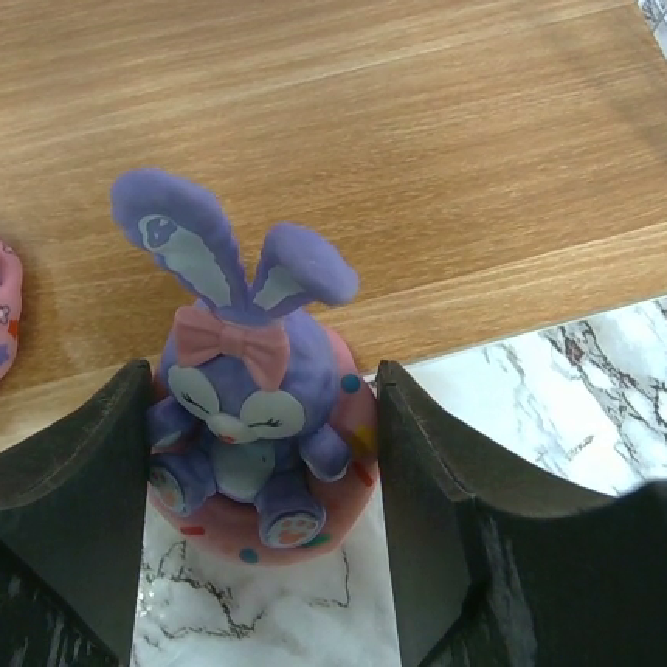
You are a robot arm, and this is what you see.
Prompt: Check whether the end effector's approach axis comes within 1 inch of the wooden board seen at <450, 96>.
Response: no

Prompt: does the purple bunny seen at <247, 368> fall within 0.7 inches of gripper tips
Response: no

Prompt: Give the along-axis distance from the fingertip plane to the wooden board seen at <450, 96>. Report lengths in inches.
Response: 3.6 inches

